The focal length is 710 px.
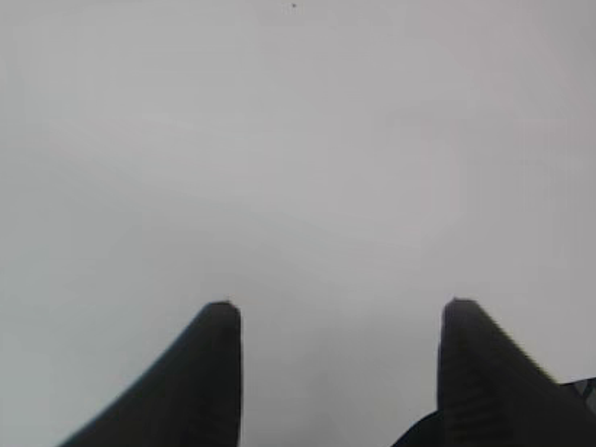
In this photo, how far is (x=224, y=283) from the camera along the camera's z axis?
38.1 centimetres

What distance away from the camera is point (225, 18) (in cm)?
37.2

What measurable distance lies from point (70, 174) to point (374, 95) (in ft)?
0.540

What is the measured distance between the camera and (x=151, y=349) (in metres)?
0.380

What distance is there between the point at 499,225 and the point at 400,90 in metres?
0.093

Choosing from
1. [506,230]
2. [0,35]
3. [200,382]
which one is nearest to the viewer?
[200,382]

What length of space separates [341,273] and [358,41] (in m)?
0.126

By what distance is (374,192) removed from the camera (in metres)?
0.387

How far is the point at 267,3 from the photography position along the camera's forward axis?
0.374 metres

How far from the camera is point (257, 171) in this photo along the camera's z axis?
1.244 ft

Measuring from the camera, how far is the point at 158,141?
37.3 centimetres

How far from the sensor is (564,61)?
0.393m

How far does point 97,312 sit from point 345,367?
133mm

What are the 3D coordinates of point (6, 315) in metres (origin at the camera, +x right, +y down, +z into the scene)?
(-0.145, 0.045, 0.371)

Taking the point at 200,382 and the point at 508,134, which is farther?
the point at 508,134

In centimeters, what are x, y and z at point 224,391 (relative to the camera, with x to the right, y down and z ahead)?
(-1.0, 2.4, 10.5)

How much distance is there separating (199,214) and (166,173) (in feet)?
0.090

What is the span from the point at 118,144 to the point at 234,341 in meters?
0.280

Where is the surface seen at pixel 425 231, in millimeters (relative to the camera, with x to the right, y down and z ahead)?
(70, 4, 391)

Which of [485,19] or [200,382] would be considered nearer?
[200,382]

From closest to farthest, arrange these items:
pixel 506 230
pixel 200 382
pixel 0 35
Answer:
pixel 200 382
pixel 0 35
pixel 506 230

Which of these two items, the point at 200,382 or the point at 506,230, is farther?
the point at 506,230

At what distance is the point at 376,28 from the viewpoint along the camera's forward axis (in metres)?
0.381
